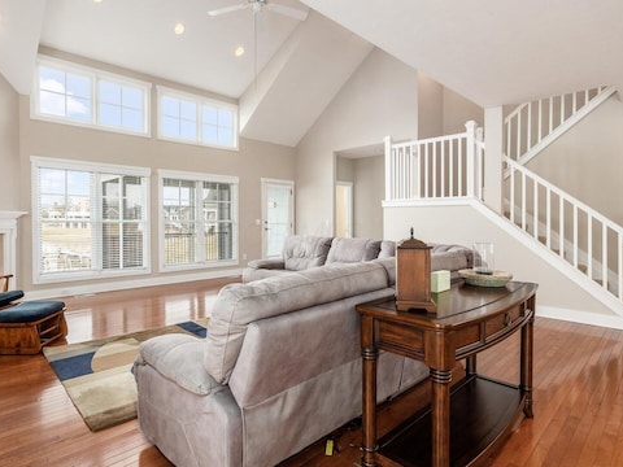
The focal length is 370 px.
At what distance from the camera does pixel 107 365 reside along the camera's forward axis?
9.22 feet

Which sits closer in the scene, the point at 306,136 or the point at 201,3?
the point at 201,3

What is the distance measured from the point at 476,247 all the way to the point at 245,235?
5.88 m

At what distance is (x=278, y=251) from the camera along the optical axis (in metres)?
8.57

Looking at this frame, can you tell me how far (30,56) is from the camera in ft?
14.8

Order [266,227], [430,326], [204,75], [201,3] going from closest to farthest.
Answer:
[430,326]
[201,3]
[204,75]
[266,227]

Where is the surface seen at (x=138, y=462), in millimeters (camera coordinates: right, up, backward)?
(-830, -1095, -1723)

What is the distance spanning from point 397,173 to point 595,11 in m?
3.26

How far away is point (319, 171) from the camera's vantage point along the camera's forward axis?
8344 millimetres

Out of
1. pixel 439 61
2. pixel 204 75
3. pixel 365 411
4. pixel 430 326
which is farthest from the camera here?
pixel 204 75

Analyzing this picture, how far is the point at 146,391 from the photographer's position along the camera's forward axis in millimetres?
1814

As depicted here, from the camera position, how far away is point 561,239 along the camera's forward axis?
4.56 m

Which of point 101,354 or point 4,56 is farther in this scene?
point 4,56

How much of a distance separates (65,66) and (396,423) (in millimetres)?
6395

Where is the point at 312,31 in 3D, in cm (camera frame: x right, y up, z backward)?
(-1, 359, -668)

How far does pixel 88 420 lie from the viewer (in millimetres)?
2033

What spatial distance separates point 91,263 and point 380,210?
19.6ft

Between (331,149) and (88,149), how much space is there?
468 centimetres

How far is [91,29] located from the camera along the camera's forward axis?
17.0 ft

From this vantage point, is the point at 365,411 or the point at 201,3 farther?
the point at 201,3

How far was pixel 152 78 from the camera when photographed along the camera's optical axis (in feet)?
20.7

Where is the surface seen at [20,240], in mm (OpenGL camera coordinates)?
(-4128, -101, -4956)

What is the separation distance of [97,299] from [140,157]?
8.04 feet
